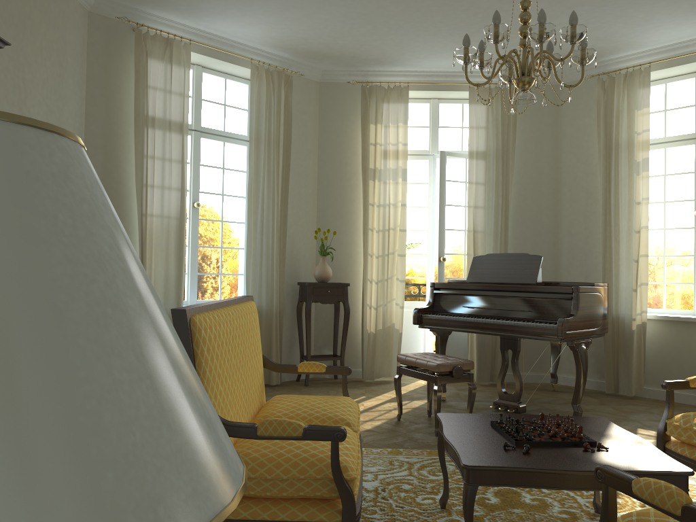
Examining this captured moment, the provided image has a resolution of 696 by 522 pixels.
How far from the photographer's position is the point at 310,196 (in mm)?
7060

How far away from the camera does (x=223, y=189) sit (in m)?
6.62

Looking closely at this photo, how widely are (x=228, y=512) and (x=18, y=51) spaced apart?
4.87 metres

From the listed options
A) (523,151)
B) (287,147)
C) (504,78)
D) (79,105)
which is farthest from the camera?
(523,151)

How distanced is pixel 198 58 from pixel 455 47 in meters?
2.65

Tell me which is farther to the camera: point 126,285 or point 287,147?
point 287,147

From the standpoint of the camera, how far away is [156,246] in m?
5.59

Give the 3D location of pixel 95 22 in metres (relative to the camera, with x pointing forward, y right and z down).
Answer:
(5.35, -2.24, -2.11)

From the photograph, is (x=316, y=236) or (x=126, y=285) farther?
(x=316, y=236)

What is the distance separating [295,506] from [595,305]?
3.69 metres

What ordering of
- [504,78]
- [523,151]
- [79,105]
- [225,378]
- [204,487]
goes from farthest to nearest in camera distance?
[523,151], [79,105], [504,78], [225,378], [204,487]

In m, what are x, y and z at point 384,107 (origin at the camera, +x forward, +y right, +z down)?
(6.95, 0.42, -1.77)

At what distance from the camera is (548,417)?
2841 millimetres

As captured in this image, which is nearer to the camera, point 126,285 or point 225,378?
point 126,285

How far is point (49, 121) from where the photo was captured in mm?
4703

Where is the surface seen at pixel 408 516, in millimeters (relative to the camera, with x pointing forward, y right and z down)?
(3034, 306, 1285)

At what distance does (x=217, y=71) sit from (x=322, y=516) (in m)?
5.54

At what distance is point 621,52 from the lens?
6.33 metres

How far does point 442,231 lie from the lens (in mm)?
7070

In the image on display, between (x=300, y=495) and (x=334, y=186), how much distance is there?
17.5ft

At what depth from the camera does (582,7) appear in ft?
17.4

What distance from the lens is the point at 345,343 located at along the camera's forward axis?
671 centimetres

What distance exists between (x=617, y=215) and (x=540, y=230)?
906 millimetres
